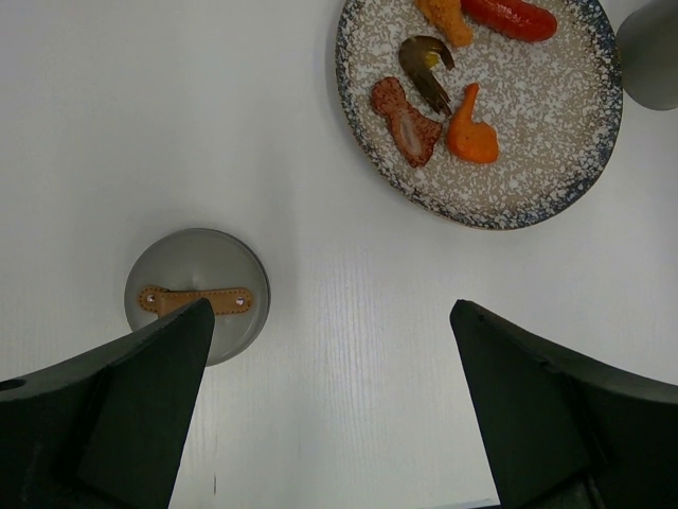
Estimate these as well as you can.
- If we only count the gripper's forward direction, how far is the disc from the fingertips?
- 117 millimeters
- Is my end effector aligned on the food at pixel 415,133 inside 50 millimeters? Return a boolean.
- false
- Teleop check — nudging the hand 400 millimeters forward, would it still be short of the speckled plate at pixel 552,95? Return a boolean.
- false
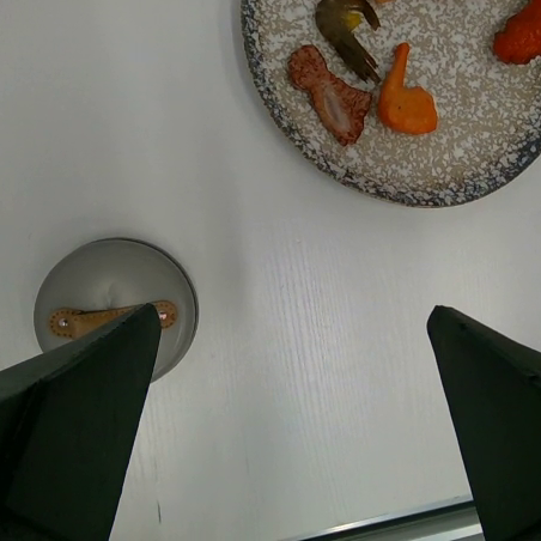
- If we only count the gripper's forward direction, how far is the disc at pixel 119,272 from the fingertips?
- 114 millimeters
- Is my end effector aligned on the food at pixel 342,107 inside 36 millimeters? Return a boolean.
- false
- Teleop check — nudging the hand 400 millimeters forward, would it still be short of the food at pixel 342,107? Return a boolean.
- false
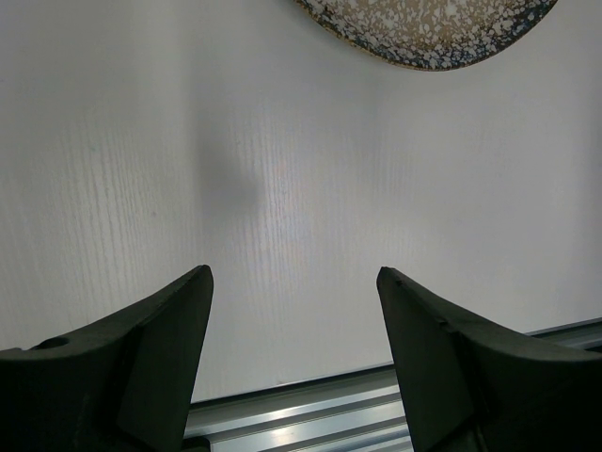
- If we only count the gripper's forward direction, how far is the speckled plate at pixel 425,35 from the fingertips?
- 189 millimeters
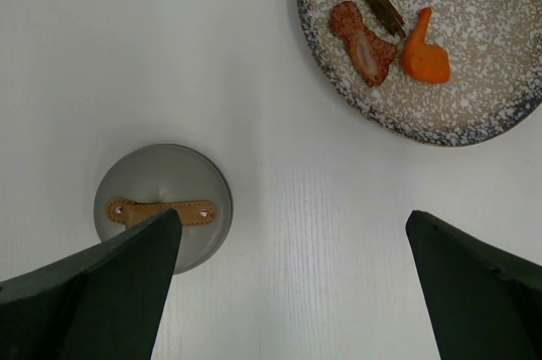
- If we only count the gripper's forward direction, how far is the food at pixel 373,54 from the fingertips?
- 226 millimeters
